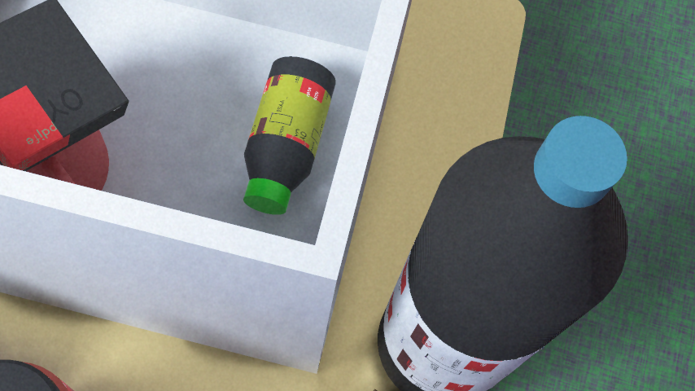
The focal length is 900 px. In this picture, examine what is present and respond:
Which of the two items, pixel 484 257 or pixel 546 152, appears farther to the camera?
pixel 484 257

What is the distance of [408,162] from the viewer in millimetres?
662

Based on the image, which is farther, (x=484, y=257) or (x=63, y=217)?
(x=63, y=217)

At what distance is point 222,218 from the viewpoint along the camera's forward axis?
0.633 metres

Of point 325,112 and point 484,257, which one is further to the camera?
point 325,112

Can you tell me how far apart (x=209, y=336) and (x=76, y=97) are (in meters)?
0.171

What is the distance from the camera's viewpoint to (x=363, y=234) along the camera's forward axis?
2.096 ft

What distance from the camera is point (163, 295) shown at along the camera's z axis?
1.643ft

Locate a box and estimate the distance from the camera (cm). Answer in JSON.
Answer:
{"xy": [44, 87], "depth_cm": 50.7}

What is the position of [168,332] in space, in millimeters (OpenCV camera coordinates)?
(-118, 90, 594)

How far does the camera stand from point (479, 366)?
470 mm

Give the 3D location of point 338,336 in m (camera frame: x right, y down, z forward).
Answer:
(-0.006, 0.095, 0.611)

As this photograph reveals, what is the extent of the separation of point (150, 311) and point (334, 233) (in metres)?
0.190

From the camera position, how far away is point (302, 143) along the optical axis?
61.1 centimetres

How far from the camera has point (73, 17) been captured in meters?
0.683

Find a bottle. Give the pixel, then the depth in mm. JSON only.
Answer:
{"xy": [286, 132], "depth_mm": 608}

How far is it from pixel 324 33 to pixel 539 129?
17.7cm

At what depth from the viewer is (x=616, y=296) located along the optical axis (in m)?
0.636

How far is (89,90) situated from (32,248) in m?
0.098
